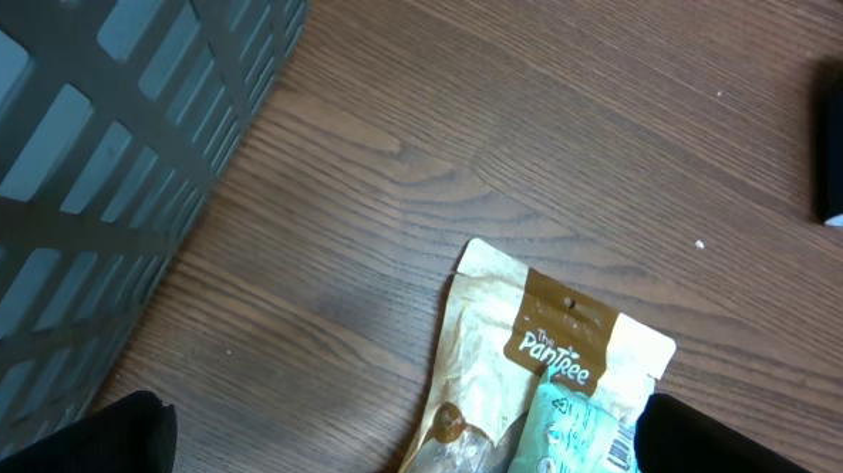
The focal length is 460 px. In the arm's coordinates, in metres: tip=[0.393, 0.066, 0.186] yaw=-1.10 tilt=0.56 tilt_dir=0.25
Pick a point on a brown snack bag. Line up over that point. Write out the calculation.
Brown snack bag: at (522, 325)
Where the gripper would land: (347, 338)
Error right in the picture ≈ 0.106 m
Error up in the picture ≈ 0.009 m
Picture right, in the arm's axes = (cos(yaw), sin(yaw)) = (cos(-1.10), sin(-1.10)) = (0.454, -0.891)
Picture up, in the arm's axes = (-sin(yaw), cos(yaw)) = (0.891, 0.454)
Move = error right * picture right + error up * picture up = 0.106 * (0.454, -0.891) + 0.009 * (0.891, 0.454) = (0.056, -0.090) m
Target = tip + move = (0.393, 0.066) + (0.056, -0.090) = (0.449, -0.024) m
Length of the move = sqrt(0.056^2 + (-0.090)^2) = 0.106 m
Lined up before the move (within 0.02 m)? 0.106 >= 0.02, so no
